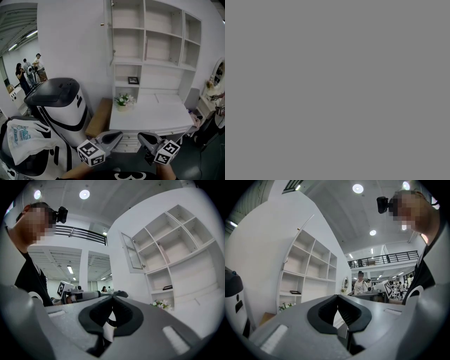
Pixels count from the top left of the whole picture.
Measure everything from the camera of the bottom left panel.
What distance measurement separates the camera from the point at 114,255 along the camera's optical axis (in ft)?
5.535

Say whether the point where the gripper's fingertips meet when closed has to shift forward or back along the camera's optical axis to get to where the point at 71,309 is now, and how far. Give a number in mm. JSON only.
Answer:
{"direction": "back", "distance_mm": 67}

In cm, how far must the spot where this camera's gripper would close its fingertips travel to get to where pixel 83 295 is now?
9.8

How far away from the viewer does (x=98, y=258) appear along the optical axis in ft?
8.312

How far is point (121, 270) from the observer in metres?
1.364

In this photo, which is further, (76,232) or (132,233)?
(76,232)

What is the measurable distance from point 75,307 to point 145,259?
99.4 centimetres

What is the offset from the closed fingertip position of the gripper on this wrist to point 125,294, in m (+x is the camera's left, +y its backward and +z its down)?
(-0.225, -0.765, 0.381)

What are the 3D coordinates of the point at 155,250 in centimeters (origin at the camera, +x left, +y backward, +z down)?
(-67.2, -66.9, -30.8)

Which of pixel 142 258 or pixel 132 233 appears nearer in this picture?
pixel 142 258

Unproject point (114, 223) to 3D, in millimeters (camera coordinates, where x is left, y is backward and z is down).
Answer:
(-82, -1877, -2043)

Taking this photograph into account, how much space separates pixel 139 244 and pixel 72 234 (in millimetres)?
2477

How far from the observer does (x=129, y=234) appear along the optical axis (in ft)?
3.835

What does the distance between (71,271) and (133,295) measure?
338.2 cm

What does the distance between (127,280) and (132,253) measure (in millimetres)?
742

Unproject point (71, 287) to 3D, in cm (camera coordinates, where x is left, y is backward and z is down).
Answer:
(17.0, -17.6, 7.3)

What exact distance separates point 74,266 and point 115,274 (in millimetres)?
2758

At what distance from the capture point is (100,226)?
299.3cm

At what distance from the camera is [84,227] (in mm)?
2245

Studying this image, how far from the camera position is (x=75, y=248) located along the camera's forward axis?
1363 millimetres

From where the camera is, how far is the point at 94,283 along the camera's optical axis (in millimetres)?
5196

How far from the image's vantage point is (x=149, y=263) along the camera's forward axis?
78.4 centimetres

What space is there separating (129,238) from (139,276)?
2.274 ft

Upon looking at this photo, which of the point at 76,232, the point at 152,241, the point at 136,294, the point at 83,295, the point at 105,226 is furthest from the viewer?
the point at 105,226

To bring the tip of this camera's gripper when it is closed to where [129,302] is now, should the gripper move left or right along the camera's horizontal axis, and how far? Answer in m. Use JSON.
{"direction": "right", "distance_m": 0.033}

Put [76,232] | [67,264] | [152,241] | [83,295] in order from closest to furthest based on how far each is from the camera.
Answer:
[83,295] < [152,241] < [76,232] < [67,264]

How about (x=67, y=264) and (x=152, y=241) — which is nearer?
(x=152, y=241)
